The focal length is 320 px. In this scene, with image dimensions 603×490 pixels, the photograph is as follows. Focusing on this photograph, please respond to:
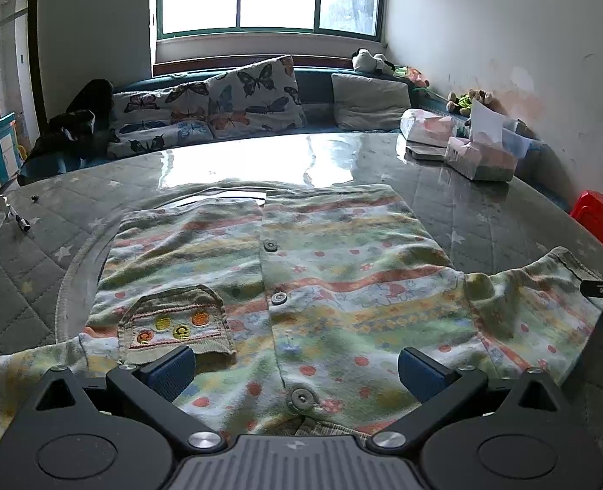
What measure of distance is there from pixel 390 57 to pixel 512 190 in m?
2.726

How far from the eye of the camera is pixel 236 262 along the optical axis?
273 millimetres

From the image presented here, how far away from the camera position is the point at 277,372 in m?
0.169

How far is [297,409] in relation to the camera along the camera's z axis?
0.490ft

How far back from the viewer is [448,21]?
70.09 inches

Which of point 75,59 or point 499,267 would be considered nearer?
point 499,267

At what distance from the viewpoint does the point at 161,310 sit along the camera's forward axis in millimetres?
220

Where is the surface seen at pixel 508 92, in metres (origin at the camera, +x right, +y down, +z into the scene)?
(1.320, -1.012, 1.536)

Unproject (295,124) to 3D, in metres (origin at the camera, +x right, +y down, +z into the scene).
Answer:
(-0.032, -0.735, 1.832)

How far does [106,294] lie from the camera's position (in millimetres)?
228

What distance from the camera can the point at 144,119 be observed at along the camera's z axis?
153.2cm

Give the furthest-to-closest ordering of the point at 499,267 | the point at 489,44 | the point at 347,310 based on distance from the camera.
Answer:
the point at 489,44
the point at 499,267
the point at 347,310

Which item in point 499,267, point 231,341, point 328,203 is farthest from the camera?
point 328,203

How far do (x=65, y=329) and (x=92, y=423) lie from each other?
20.1cm

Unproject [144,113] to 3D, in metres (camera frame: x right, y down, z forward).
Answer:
(-0.876, -0.766, 1.525)

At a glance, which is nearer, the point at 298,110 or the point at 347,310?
the point at 347,310

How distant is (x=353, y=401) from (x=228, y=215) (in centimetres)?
23.9

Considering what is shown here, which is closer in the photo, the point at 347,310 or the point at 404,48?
the point at 347,310

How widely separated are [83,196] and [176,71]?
1.935 meters

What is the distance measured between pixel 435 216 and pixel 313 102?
1.822m

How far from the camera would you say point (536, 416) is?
5.3 cm

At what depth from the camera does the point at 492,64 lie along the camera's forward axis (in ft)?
5.170

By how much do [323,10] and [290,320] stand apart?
307.1 centimetres
